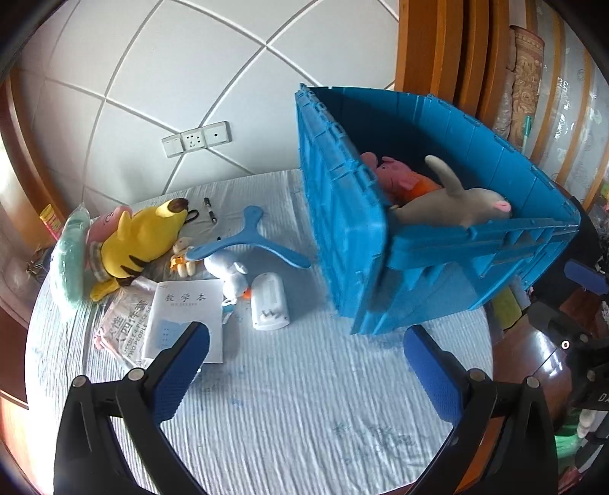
Q: Pixel (437, 376) is how far from pixel (255, 315)? Answer in mm.
A: About 372 mm
Q: What's the range from the camera to pixel (255, 315)? Answer in mm.
A: About 412 mm
Q: I'd like the distance from the camera to pixel (437, 376). Answer in mm.
A: About 73 mm
Q: what's the real distance pixel (193, 134) to pixel (262, 196)
Answer in mm.
A: About 376 mm
Q: what is distance of pixel (193, 134) to the camera
Answer in mm.
A: About 682 mm
